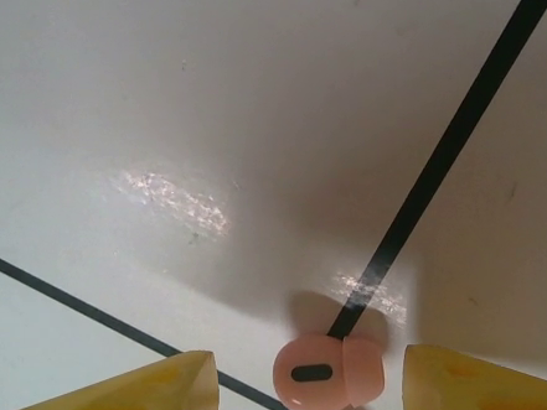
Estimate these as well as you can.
The camera sees the coral-pink earbud at pixel (329, 378) at a depth of 0.094 meters.
distance from the spot at (346, 240) to the coral-pink earbud at pixel (329, 378) is roughly 0.027 meters
By my estimate, the spot at (66, 108) is 0.099 meters from the camera.
The distance of the spot at (97, 13) from the spot at (267, 170) is about 0.042 meters.
By my estimate, the spot at (267, 170) is 0.092 meters from the camera.
Seen from the camera, the spot at (352, 346) lies at a depth of 0.098 meters.
